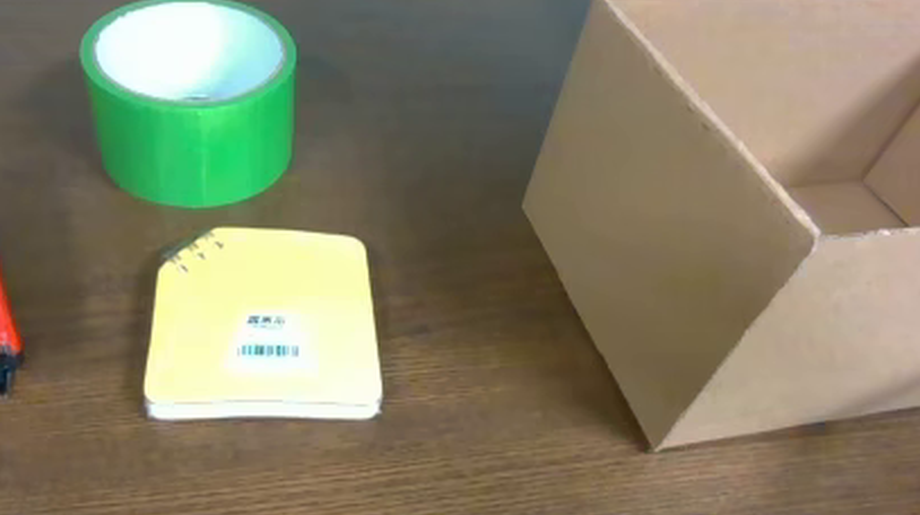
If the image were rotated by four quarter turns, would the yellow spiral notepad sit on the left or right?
left
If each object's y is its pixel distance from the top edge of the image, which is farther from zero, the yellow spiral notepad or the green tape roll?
the yellow spiral notepad
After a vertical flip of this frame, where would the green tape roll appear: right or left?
left
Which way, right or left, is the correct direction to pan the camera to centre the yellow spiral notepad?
left
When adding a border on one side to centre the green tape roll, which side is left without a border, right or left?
right
